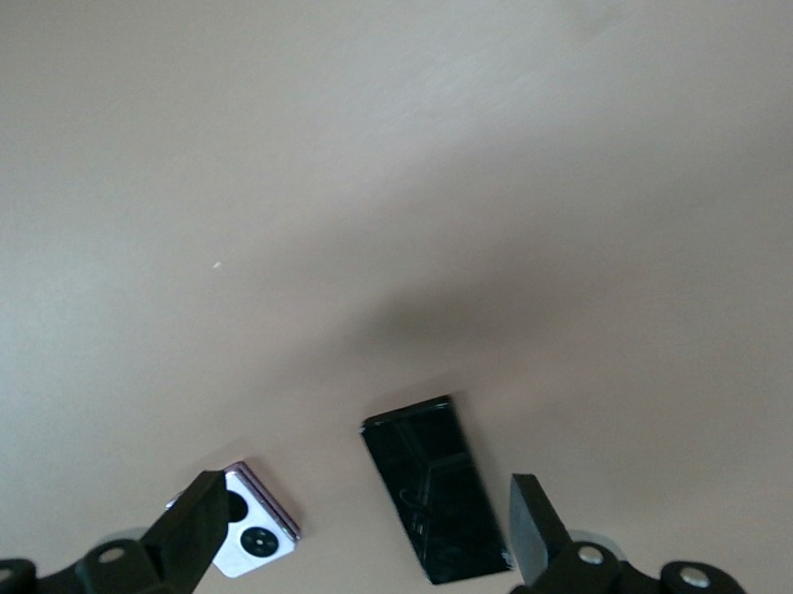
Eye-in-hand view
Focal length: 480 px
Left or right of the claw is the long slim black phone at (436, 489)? right
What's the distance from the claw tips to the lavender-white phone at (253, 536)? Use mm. around 271 millimetres
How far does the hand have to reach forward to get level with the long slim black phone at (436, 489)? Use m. around 0.185 metres
